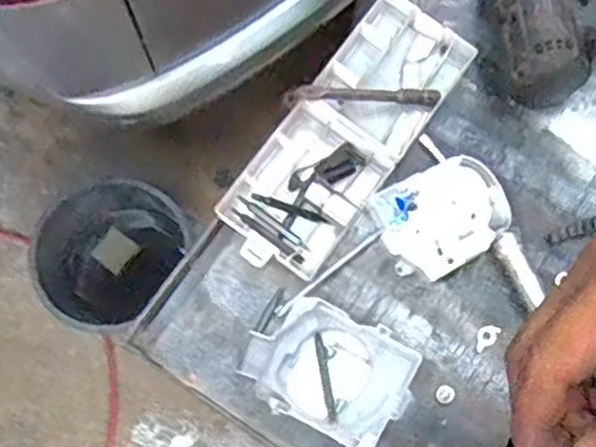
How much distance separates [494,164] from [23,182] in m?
1.159

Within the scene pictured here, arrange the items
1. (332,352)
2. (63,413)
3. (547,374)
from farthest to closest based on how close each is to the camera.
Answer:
1. (63,413)
2. (332,352)
3. (547,374)

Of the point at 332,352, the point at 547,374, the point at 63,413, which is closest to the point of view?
the point at 547,374

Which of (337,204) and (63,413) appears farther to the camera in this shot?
(63,413)

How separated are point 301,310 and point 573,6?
0.949ft

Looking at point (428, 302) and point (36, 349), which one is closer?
point (428, 302)

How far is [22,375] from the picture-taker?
1.377m

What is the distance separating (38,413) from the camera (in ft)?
4.440

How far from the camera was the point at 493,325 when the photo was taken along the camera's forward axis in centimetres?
51.4

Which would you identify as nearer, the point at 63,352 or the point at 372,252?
the point at 372,252

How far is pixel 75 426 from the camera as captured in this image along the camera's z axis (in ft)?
4.420

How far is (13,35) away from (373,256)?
67.8 cm

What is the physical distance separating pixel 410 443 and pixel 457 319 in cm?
9.6

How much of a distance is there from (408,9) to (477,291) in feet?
0.719

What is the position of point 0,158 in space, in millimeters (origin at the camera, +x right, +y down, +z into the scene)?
(-577, -120, 1494)

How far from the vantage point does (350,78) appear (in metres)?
0.556

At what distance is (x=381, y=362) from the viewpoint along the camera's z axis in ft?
1.671

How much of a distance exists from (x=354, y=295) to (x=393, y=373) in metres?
0.065

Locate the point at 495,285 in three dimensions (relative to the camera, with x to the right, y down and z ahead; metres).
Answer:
(0.146, 0.046, 0.528)

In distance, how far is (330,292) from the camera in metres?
0.532

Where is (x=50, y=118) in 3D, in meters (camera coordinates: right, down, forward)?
(-0.480, -0.201, 1.501)

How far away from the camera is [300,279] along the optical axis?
53.4 cm

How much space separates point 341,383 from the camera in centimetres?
50.8
